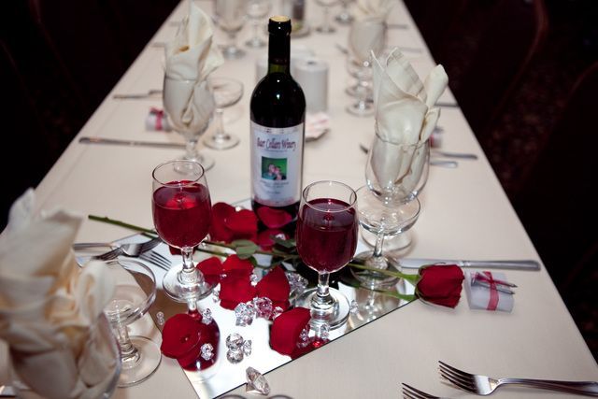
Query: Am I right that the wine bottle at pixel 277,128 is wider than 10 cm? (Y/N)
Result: N
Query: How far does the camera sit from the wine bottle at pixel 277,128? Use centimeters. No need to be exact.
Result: 108
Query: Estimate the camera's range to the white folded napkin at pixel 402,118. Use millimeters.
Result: 1069
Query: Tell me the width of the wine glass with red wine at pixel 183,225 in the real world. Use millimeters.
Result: 65
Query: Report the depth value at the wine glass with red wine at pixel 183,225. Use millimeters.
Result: 1009
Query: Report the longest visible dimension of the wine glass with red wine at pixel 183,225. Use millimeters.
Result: 184
